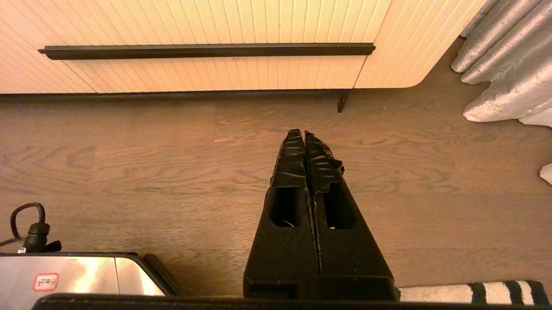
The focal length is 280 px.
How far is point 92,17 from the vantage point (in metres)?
0.437

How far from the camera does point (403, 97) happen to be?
2.517 feet

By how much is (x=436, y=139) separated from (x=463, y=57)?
0.828ft

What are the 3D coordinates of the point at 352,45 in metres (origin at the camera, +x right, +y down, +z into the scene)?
(0.131, -0.198, 0.490)

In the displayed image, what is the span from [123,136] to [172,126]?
0.445 ft

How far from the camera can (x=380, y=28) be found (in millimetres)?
462

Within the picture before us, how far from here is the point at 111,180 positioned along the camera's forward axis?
2.299 feet

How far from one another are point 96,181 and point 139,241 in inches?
7.90

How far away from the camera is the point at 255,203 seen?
2.215ft

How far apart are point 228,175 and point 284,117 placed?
0.710 ft

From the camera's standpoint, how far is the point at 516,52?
2.128ft

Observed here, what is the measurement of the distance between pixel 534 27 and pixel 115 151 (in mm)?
1017

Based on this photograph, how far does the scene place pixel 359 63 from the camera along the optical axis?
552 mm

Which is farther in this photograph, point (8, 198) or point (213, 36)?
point (8, 198)

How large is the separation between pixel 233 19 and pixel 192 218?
45.2 centimetres

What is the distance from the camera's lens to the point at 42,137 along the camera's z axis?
29.26 inches

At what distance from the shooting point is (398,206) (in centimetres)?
66.2

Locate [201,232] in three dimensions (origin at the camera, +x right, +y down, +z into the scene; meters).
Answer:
(-0.181, 0.180, 0.653)

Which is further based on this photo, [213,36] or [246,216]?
[246,216]

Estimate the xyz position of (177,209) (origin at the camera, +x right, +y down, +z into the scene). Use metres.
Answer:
(-0.246, 0.128, 0.674)
